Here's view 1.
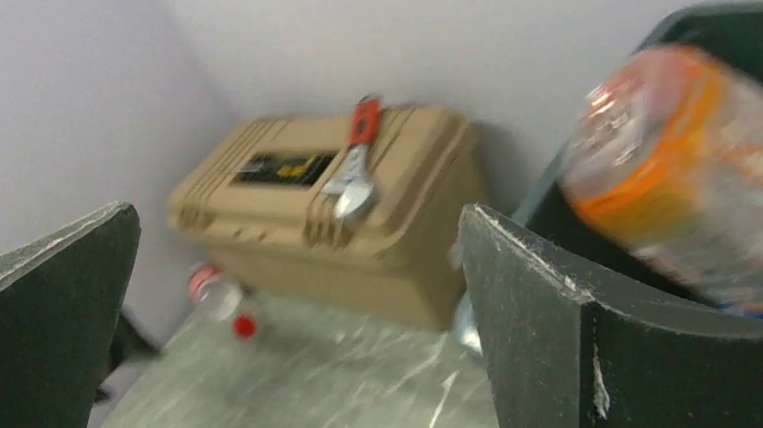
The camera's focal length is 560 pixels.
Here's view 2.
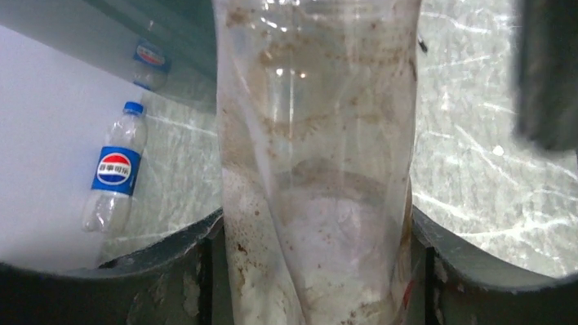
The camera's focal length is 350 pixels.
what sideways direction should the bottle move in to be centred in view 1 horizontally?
Right
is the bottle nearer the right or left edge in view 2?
Left
